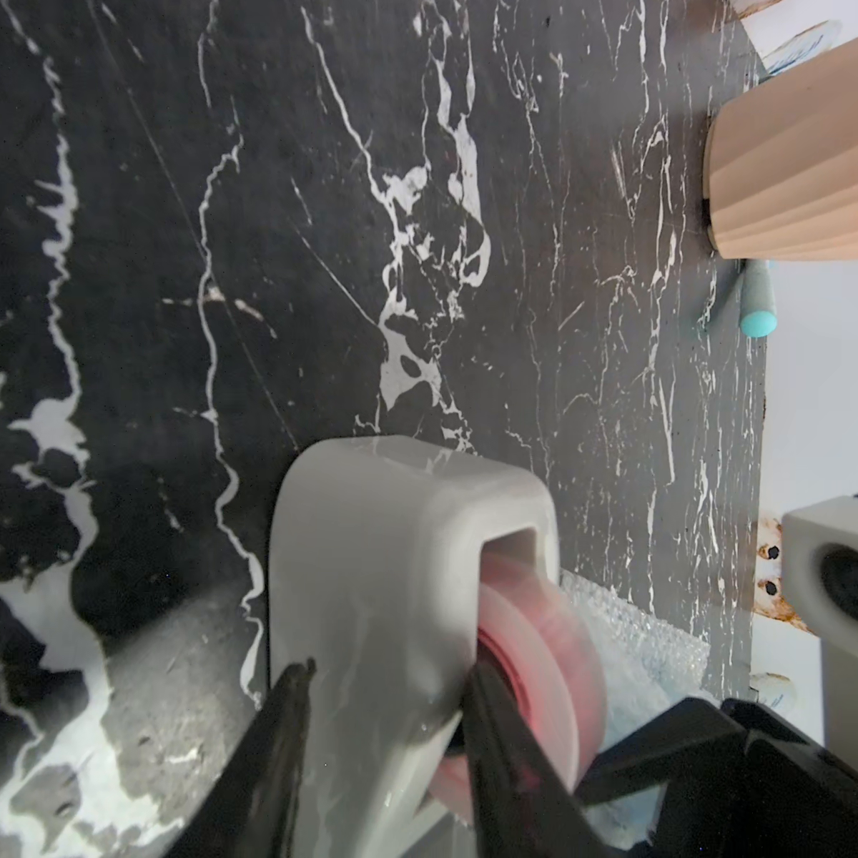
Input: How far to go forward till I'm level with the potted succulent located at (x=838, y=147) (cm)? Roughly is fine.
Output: 26 centimeters
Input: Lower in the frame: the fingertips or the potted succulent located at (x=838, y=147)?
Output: The fingertips
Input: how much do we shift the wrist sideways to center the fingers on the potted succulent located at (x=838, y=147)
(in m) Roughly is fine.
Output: Right 0.27 meters
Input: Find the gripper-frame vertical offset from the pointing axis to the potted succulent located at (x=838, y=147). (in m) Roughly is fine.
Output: Up 0.09 meters
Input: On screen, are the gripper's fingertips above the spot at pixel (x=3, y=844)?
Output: Yes
